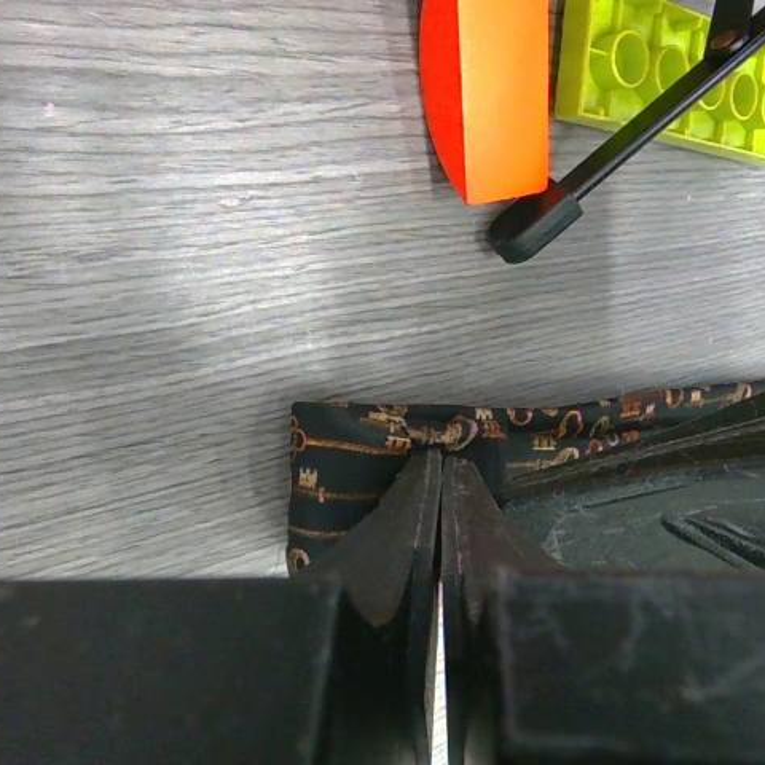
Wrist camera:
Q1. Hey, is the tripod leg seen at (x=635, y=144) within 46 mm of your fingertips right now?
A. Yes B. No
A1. B. No

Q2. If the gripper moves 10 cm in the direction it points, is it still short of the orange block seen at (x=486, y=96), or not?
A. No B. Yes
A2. A. No

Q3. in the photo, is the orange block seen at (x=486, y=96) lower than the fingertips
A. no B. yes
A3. A. no

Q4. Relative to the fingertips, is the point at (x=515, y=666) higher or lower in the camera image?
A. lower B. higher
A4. A. lower

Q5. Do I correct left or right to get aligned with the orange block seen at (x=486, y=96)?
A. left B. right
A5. B. right

